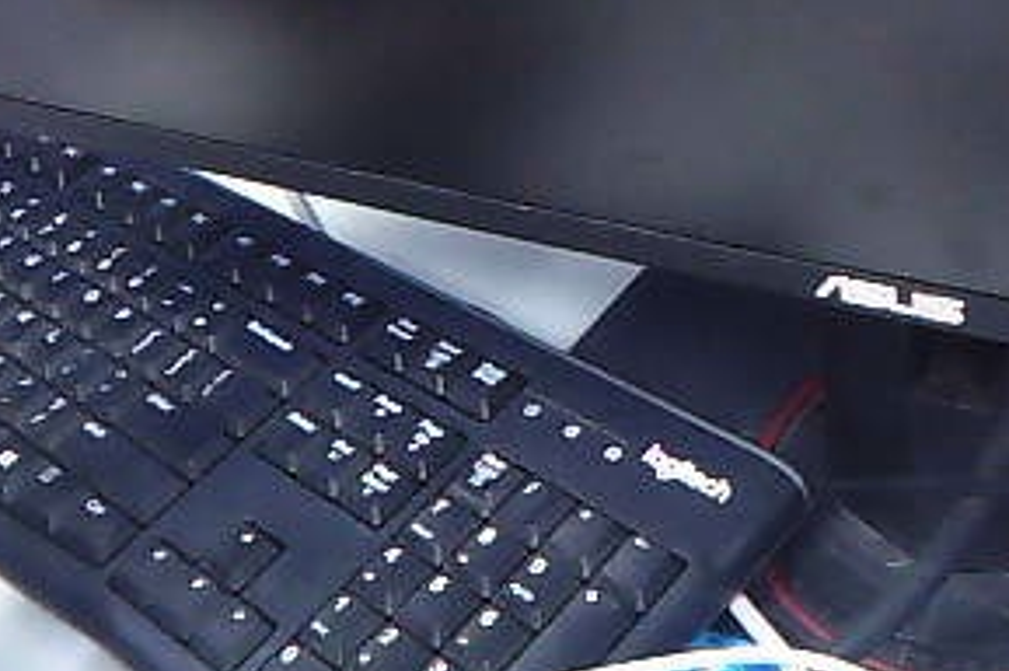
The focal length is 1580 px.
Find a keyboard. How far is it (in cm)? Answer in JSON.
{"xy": [340, 508], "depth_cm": 45.2}
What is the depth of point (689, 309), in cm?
49.9
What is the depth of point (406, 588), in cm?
42.2
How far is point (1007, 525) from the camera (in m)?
0.40
